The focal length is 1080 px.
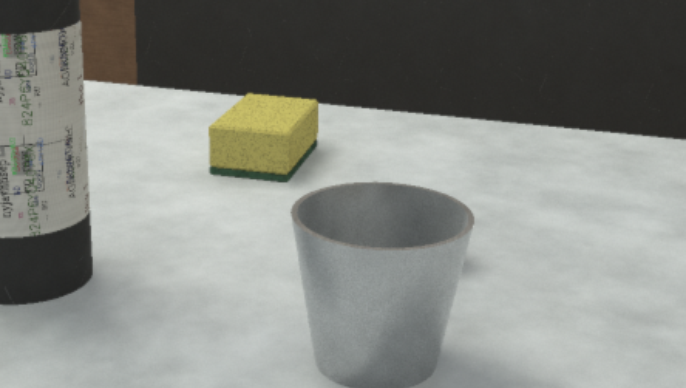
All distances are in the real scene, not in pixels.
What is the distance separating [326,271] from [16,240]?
18.9 cm

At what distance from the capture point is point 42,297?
1.992ft

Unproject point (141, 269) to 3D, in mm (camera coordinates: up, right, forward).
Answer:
(-45, -119, 651)

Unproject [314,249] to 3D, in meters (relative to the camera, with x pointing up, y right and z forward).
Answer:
(-0.026, -0.013, 0.504)

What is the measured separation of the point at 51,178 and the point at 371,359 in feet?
0.665

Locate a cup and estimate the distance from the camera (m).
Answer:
(379, 289), 0.498 m

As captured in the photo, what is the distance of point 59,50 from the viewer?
57.1 centimetres

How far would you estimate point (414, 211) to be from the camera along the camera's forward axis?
56.6cm

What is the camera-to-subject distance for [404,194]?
567 mm

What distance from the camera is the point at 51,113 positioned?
577mm

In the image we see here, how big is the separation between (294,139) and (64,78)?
9.84 inches

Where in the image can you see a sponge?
(263, 138)

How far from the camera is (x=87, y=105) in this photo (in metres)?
0.964

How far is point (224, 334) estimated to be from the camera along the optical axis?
57.8 cm

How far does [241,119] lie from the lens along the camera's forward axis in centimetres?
80.9
